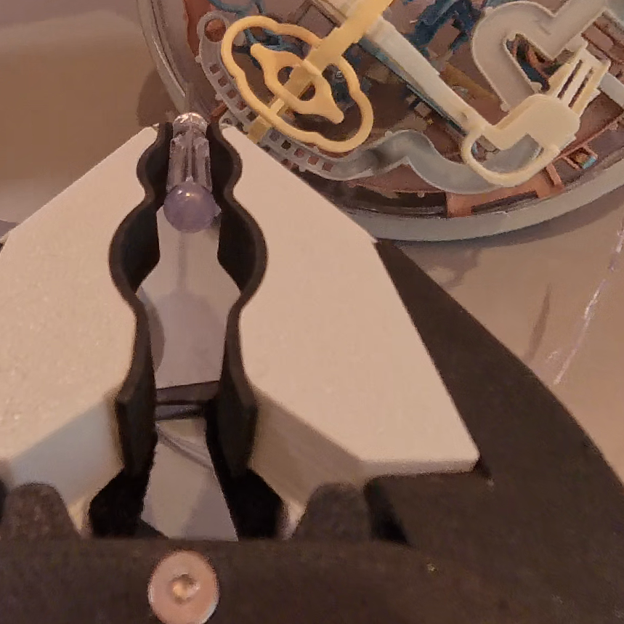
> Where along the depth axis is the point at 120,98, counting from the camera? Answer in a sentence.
The point at 120,98 lies at roughly 0.274 m from the camera.
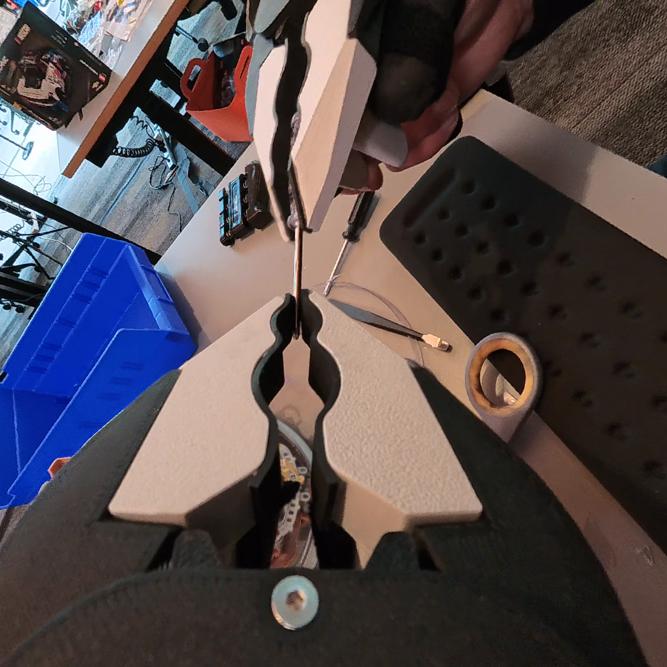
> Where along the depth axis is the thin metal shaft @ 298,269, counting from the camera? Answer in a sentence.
The thin metal shaft @ 298,269 lies at roughly 0.147 m from the camera.
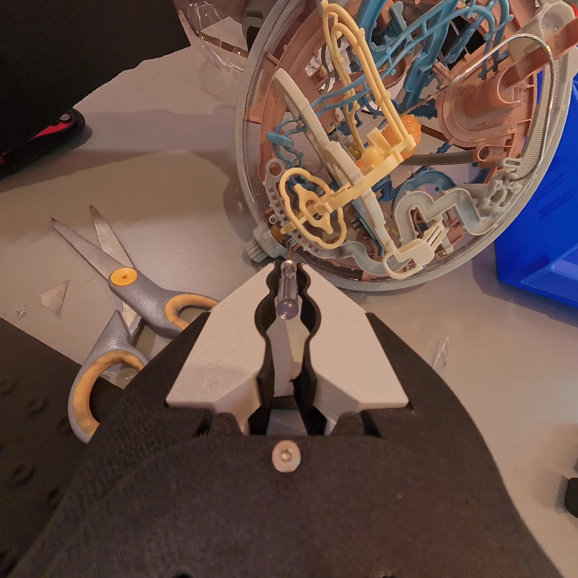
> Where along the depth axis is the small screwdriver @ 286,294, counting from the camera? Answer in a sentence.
The small screwdriver @ 286,294 lies at roughly 0.116 m from the camera.
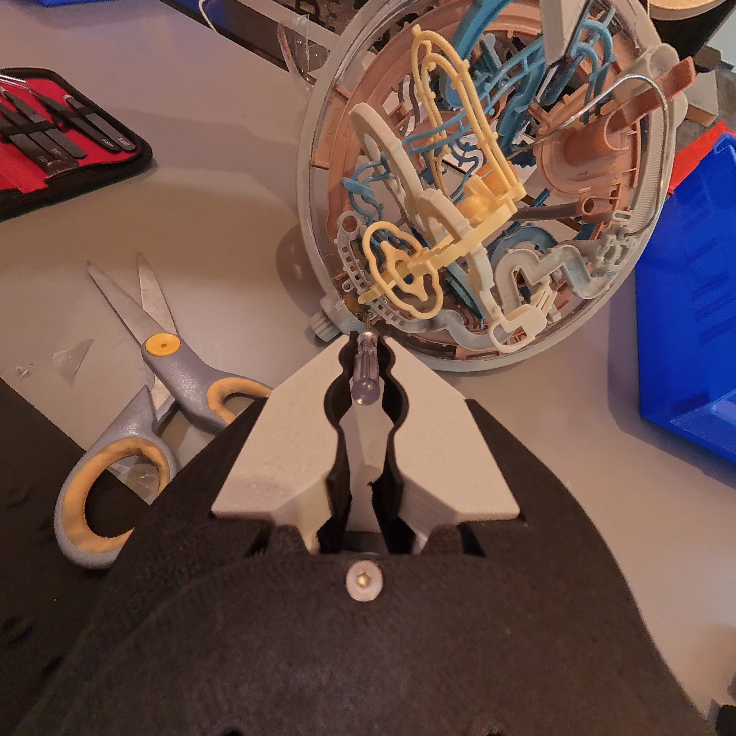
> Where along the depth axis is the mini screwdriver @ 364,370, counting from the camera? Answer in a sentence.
The mini screwdriver @ 364,370 lies at roughly 0.122 m from the camera.
